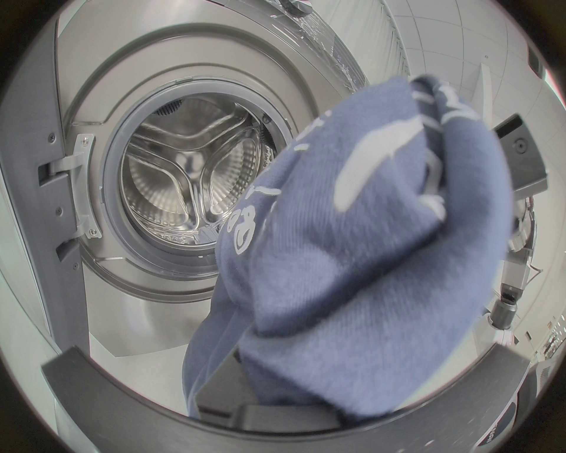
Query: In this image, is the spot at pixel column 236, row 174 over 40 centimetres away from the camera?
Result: yes
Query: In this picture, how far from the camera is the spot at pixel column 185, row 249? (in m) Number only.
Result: 0.298
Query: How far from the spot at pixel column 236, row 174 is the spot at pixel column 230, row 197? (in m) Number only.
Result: 0.095
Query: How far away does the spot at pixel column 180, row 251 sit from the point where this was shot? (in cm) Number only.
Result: 28.6
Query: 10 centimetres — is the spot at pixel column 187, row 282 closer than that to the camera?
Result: no
